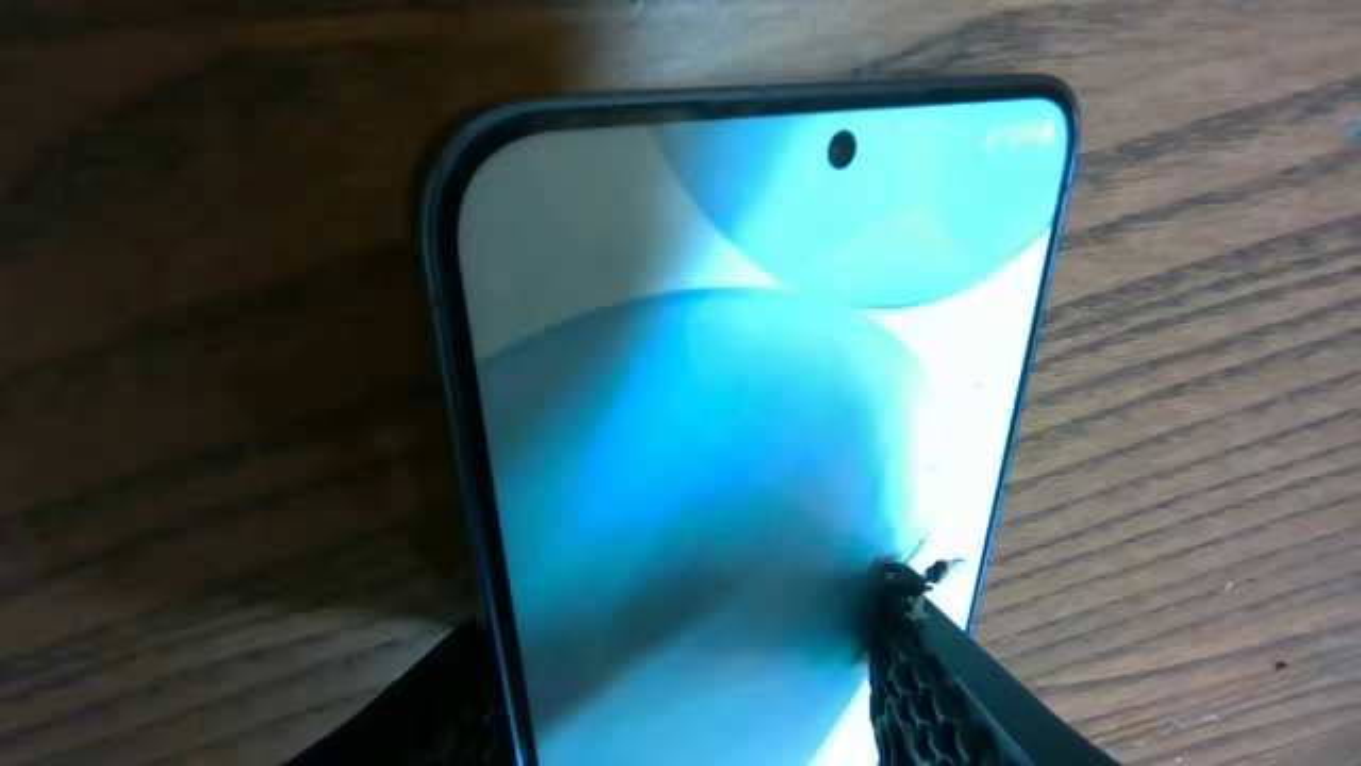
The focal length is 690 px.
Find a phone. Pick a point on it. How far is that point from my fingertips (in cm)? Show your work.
Where the fingertips would meet: at (675, 628), depth ≈ 9.5 cm
Phone: at (738, 267), depth ≈ 7.3 cm
Forward = object depth − fingertip depth = 7.3 − 9.5 = -2.2 cm
Right of the fingertips ≈ 0.7 cm
Down from the fingertips ≈ -4.6 cm
Straight-line distance = √(forward² + right² + down²) = √((-2.2)² + 0.7² + (-4.6)²) = 5.1 cm
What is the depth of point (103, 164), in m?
0.065
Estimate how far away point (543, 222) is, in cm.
6.7
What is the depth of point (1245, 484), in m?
0.127
